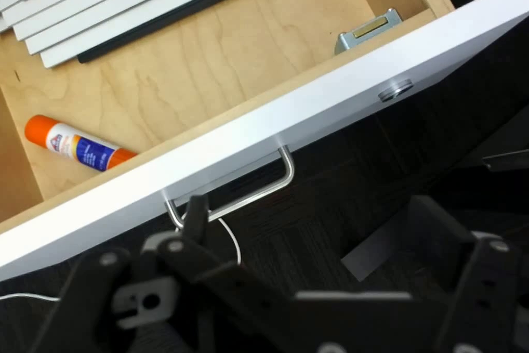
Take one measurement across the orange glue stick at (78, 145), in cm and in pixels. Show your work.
True span ≈ 2.4 cm
Edges: (73, 159), (84, 132)
Apparent span = √((84 - 73)² + (159 - 132)²) = 29 px
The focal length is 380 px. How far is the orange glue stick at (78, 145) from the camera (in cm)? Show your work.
Distance = focal length · true span / apparent span = 380 · 2.4 / 29 = 31.4 cm
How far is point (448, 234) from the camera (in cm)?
13.2
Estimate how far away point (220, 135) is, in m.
0.228
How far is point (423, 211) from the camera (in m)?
0.149
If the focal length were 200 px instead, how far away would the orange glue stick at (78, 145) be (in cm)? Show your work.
Distance = focal length · true span / apparent span = 200 · 2.4 / 29 = 16.6 cm
